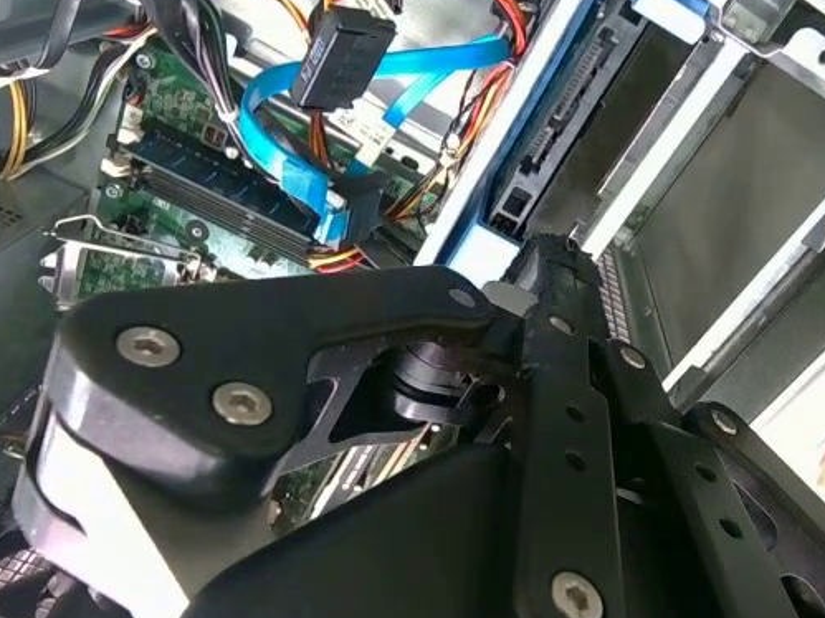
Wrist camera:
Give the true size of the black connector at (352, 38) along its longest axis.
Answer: About 2.4 cm
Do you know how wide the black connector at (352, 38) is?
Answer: About 1.4 cm
